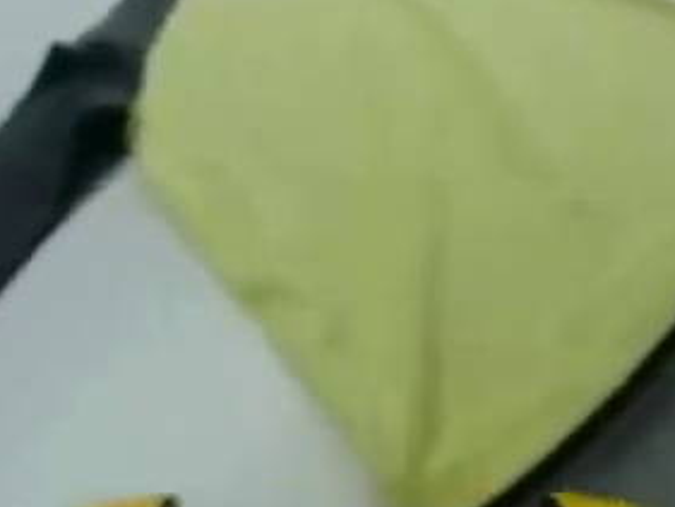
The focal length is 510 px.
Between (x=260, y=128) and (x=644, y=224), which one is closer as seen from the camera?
(x=644, y=224)

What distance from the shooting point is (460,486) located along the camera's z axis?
0.16 m

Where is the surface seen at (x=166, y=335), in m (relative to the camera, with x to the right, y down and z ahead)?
(-0.071, 0.033, 0.203)

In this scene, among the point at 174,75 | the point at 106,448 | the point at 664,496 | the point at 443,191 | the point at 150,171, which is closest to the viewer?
the point at 664,496

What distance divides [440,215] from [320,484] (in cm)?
11.8

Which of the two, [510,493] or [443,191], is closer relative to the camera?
[510,493]

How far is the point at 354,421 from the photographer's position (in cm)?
17.5

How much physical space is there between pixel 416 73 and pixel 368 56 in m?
0.03

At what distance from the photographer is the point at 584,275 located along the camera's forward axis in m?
0.19

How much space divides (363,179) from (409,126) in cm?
3.9

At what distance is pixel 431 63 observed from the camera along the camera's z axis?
0.862 ft

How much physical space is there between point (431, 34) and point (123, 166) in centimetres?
18.7

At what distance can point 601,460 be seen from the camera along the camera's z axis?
0.518 ft

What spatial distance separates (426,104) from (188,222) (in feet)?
0.42

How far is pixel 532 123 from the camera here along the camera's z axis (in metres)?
0.23

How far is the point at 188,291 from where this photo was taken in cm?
21.2

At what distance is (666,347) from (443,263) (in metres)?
0.10

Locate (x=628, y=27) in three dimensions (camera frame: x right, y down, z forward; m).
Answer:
(0.186, -0.151, 0.271)

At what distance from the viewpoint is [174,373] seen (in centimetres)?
19.4

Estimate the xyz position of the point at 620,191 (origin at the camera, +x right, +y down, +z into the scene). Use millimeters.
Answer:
(130, -31, 209)

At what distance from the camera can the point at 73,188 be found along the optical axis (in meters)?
0.25

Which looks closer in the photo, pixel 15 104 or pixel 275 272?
pixel 275 272

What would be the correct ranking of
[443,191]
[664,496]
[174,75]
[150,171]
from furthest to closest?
[174,75]
[150,171]
[443,191]
[664,496]
